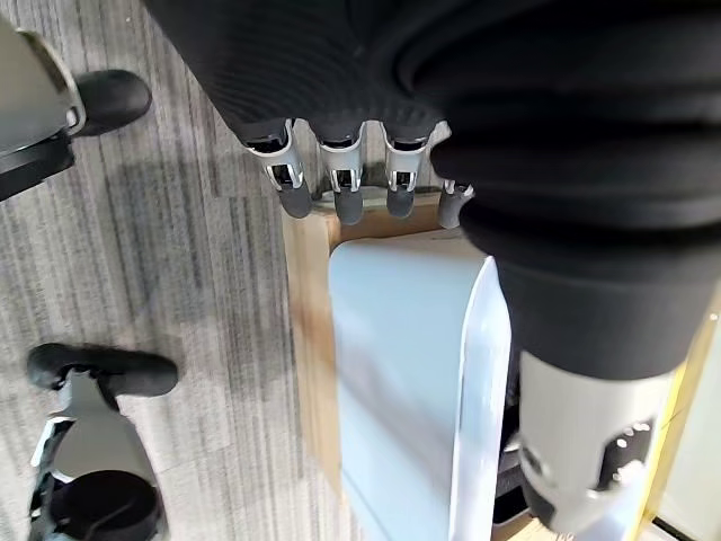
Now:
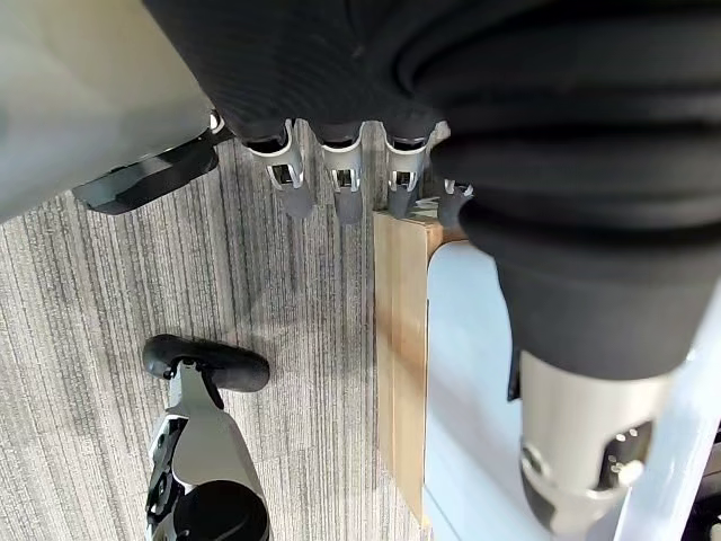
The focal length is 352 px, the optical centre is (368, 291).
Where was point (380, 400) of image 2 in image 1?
[300, 390]
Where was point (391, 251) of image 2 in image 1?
[298, 243]
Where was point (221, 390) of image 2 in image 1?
[122, 397]
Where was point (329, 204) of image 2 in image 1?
[234, 197]
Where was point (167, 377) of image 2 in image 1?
[56, 388]
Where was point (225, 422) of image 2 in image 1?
[120, 422]
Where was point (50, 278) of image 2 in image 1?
out of view
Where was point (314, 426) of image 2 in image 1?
[233, 424]
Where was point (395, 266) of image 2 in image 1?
[303, 257]
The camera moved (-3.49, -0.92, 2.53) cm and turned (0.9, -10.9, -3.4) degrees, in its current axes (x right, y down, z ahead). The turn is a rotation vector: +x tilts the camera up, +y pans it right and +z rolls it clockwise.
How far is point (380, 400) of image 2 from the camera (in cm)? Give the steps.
Same point in image 1: (300, 390)
Lens distortion: small
Corrected for the turn = (300, 390) rotated by (-0.9, 10.9, 3.4) degrees = (362, 392)
Parallax in x = 362 − 380 = -18 px
Pixels from centre = 362 − 368 = -6 px
Depth = (focal length × move right − pixels from centre × move ahead) / parallax = (352 × (-3.49) − (-6) × 2.53) / (-18) = (-1228.48 − (-15.18)) / (-18) = -1213.3 / (-18) = 67.4 cm
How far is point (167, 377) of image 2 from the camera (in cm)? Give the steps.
Same point in image 1: (56, 388)
Lens distortion: small
Corrected for the turn = (56, 388) rotated by (-0.9, 10.9, 3.4) degrees = (154, 366)
Parallax in x = 154 − 167 = -13 px
Pixels from centre = 154 − 368 = -214 px
Depth = (focal length × move right − pixels from centre × move ahead) / parallax = (352 × (-3.49) − (-214) × 2.53) / (-13) = (-1228.48 − (-541.42)) / (-13) = -687.06 / (-13) = 52.9 cm
